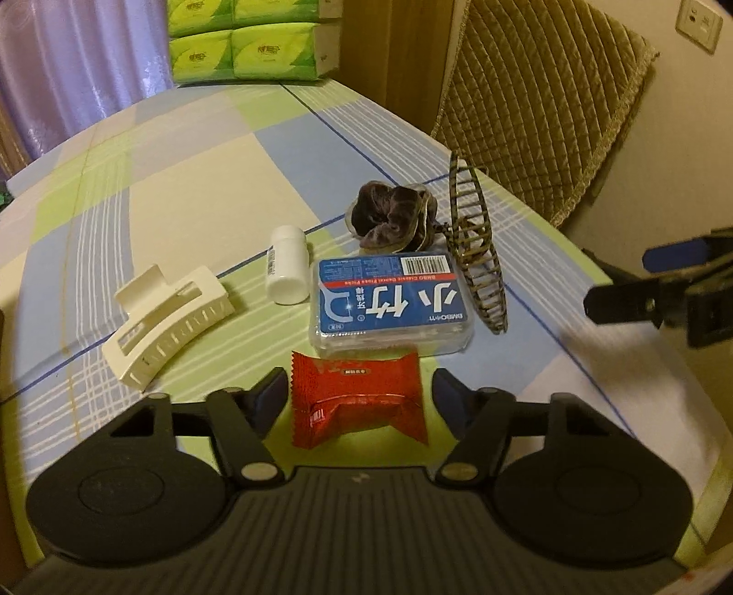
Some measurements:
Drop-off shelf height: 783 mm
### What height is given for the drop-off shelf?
The drop-off shelf height is given as 783 mm.

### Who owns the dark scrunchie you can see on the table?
Can't tell from the photo.

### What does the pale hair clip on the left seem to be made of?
It seems to be made of plastic.

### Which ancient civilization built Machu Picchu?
Machu Picchu was built by the Inca.

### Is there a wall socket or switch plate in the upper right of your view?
Yes, there is a plate on the wall at the upper right.

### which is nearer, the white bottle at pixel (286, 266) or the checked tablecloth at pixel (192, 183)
the white bottle

